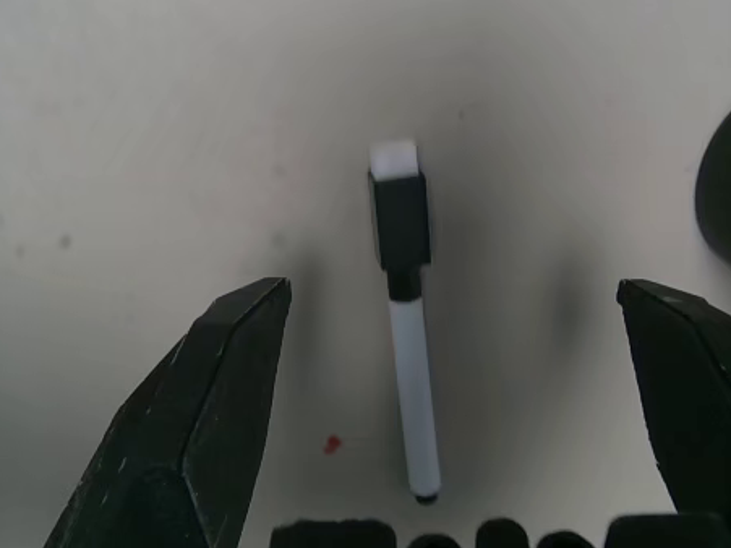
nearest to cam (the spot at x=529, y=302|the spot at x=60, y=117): The spot at x=60, y=117.
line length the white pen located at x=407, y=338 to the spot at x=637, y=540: 4.6 inches.
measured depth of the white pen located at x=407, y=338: 7.0 inches.
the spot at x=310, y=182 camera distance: 6.2 inches.
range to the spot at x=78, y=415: 6.8 inches.
